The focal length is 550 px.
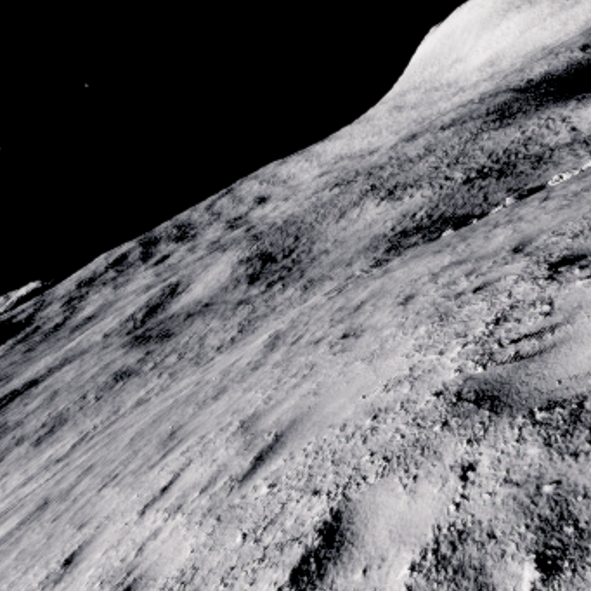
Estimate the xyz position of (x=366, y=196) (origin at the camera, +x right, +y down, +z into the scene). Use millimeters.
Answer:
(10273, -14031, 76755)

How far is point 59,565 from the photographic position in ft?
21.3

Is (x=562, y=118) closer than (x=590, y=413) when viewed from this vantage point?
No

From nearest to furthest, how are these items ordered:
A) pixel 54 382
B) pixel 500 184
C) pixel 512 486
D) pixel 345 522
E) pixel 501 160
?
pixel 512 486
pixel 345 522
pixel 500 184
pixel 501 160
pixel 54 382

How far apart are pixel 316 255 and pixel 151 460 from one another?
50.5 meters

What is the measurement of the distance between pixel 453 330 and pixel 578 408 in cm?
266

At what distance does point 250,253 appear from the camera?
81341mm

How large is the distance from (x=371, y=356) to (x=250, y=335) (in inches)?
1106

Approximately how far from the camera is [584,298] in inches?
133

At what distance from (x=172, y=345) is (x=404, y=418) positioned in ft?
161

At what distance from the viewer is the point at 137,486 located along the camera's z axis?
308 inches

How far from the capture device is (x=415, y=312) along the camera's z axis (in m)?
6.91

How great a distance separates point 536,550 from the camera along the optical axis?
5.40 feet

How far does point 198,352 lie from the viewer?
134ft

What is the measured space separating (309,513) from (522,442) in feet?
4.37

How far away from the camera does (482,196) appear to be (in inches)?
1658

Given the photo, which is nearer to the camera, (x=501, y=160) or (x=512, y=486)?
(x=512, y=486)

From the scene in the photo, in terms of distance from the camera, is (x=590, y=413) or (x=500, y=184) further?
(x=500, y=184)

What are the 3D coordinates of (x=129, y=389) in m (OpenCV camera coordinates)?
(-11.42, 6.49, 42.78)

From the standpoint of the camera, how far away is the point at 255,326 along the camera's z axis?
1469 inches

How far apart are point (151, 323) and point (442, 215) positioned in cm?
4531

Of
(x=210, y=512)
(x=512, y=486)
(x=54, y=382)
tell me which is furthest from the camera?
(x=54, y=382)

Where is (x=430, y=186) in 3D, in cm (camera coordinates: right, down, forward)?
(1532, -1234, 6004)
